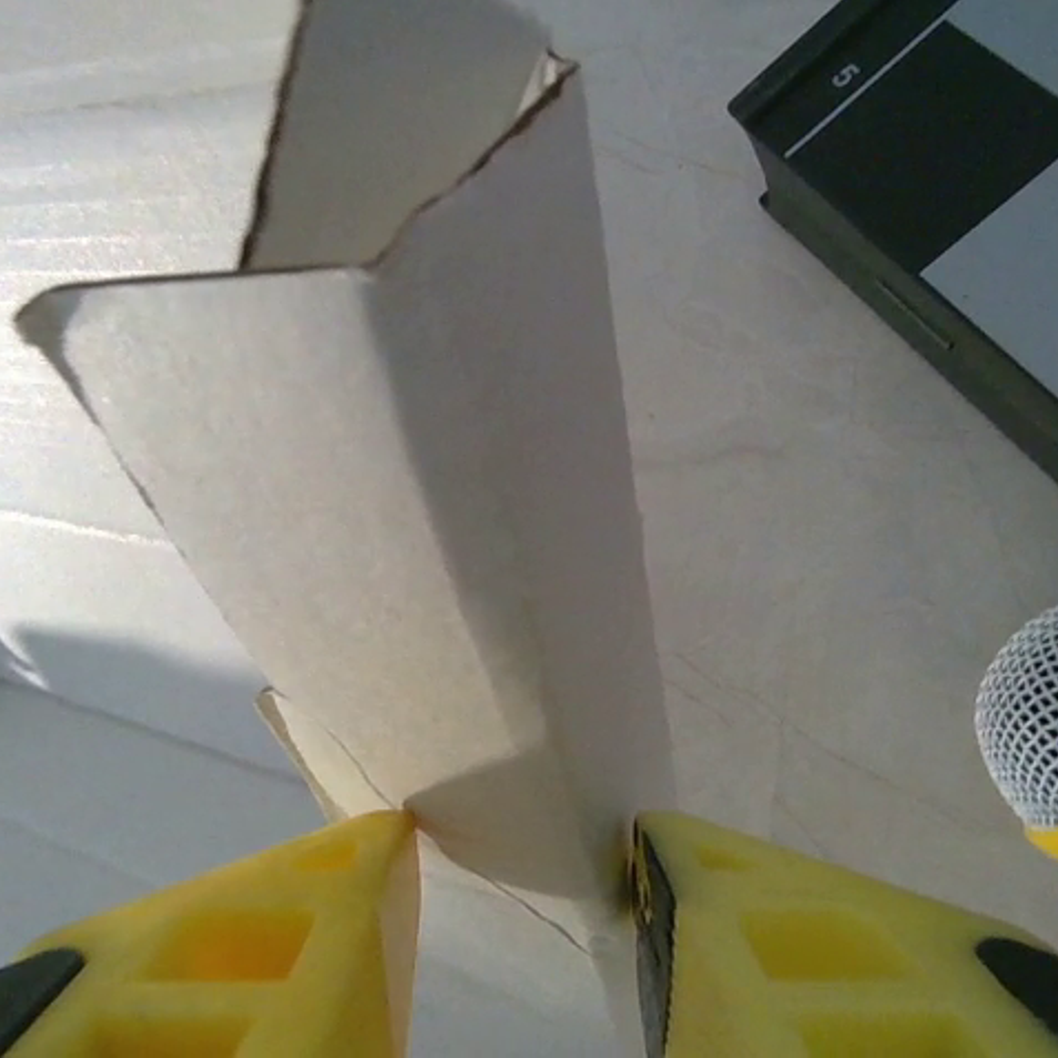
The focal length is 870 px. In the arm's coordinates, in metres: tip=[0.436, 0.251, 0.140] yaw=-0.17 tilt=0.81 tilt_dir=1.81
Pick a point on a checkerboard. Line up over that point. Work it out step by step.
Checkerboard: pixel (1008, 240)
Spot straight below the gripper: (522, 857)
Error right in the picture ≈ 0.068 m
Error up in the picture ≈ 0.104 m
Picture right, in the arm's axes = (cos(yaw), sin(yaw)) = (cos(-0.17), sin(-0.17)) = (0.986, -0.169)
Picture up, in the arm's axes = (-sin(yaw), cos(yaw)) = (0.169, 0.986)
Move = error right × picture right + error up × picture up = 0.068 × (0.986, -0.169) + 0.104 × (0.169, 0.986) = (0.085, 0.091) m
Target = tip + move = (0.436, 0.251) + (0.085, 0.091) = (0.521, 0.342) m
Length of the move = √(0.085² + 0.091²) = 0.125 m
Lined up to begin with (within 0.02 m)? 0.125 ≥ 0.02, so no
